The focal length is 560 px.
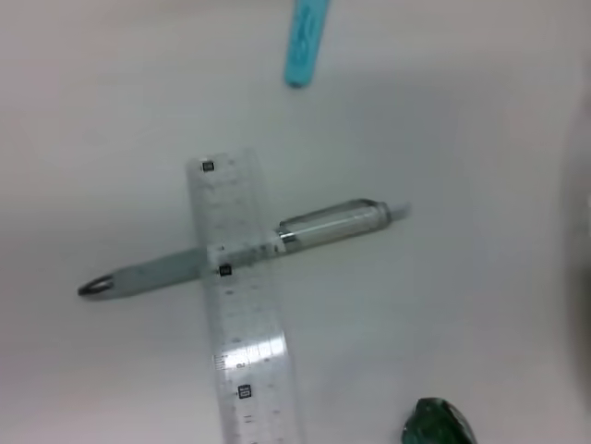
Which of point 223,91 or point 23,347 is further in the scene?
point 223,91

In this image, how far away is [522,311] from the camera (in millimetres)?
238

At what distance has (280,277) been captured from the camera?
0.247 metres

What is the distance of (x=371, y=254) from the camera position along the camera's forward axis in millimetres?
250

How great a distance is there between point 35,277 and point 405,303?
0.162 metres

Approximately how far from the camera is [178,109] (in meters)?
0.287

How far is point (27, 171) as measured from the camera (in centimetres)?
27.2

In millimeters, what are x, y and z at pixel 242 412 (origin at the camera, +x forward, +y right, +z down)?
(222, -23, 74)

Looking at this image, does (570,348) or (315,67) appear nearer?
(570,348)

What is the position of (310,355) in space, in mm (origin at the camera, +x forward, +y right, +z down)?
(231, 4, 55)

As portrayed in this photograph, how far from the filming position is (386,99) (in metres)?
0.288

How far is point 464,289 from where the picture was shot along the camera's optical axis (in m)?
0.243

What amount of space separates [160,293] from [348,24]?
17.8cm

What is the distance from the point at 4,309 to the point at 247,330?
10.5 cm

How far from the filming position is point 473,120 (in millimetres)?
280

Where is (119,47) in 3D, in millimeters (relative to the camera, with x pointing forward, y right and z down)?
(306, -99, -95)

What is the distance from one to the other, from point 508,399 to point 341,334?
7.0 cm

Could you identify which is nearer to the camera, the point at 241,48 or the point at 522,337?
the point at 522,337

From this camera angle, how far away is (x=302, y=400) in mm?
223

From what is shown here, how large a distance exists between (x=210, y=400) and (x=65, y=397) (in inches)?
2.27

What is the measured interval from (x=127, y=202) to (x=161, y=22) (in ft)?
0.372
